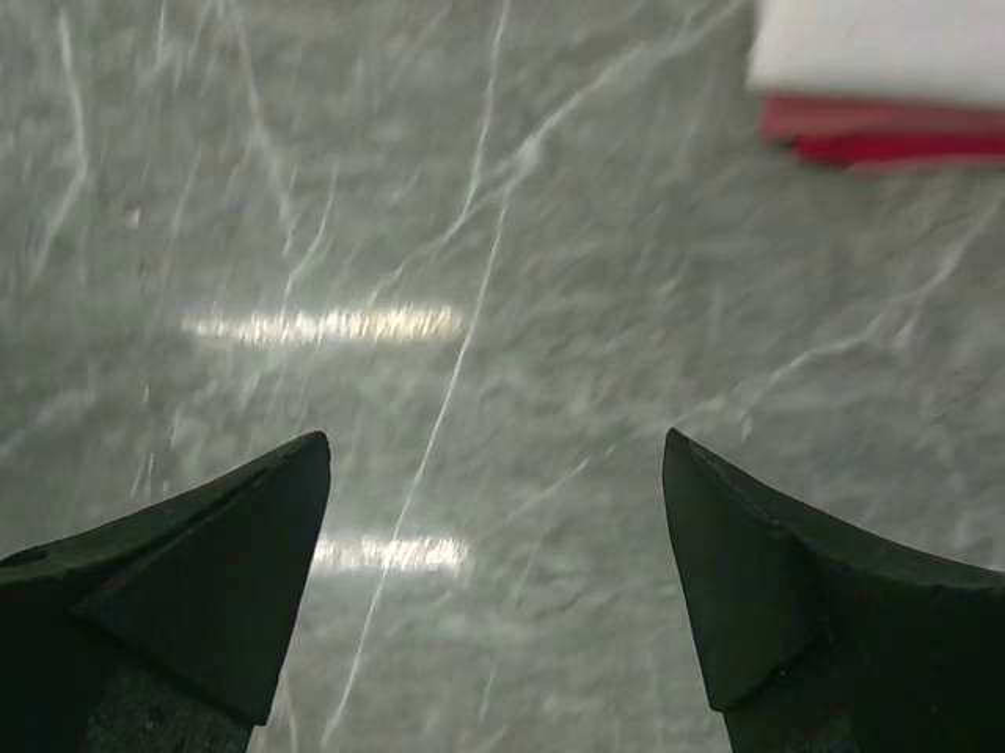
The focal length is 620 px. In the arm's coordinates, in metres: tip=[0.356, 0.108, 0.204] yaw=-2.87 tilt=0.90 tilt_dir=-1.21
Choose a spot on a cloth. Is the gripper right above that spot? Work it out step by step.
Cloth: at (902, 50)
Where the gripper would land: (547, 415)
Error right in the image ≈ 0.146 m
Error up in the image ≈ 0.147 m
Image right, in the arm's axes = (cos(yaw), sin(yaw)) = (cos(-2.87), sin(-2.87)) = (-0.963, -0.268)
Image up, in the arm's axes = (-sin(yaw), cos(yaw)) = (0.268, -0.963)
Move = error right * image right + error up * image up = 0.146 * (-0.963, -0.268) + 0.147 * (0.268, -0.963) = (-0.101, -0.181) m
New position = tip + move = (0.356, 0.108) + (-0.101, -0.181) = (0.255, -0.073) m
Length of the move = sqrt((-0.101)^2 + (-0.181)^2) = 0.207 m
Lined up (within 0.02 m)? 0.207 >= 0.02, so no
